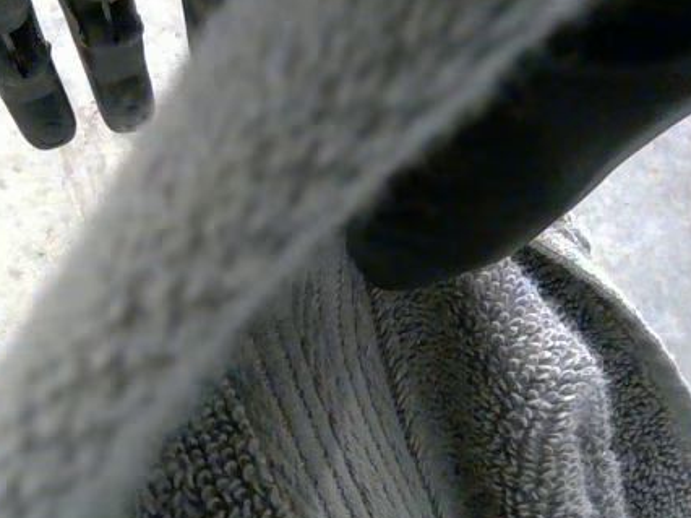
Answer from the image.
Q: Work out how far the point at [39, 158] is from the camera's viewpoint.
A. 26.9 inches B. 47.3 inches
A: A.
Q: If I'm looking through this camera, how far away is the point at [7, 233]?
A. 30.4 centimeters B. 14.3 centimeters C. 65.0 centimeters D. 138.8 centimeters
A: C.
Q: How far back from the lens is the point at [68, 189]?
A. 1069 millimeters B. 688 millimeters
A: B.
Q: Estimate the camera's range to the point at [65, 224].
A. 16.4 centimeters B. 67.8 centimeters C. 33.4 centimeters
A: B.
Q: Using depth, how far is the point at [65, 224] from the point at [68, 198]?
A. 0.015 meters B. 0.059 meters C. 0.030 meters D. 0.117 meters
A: C.
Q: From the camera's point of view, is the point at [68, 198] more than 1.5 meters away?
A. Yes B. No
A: B.
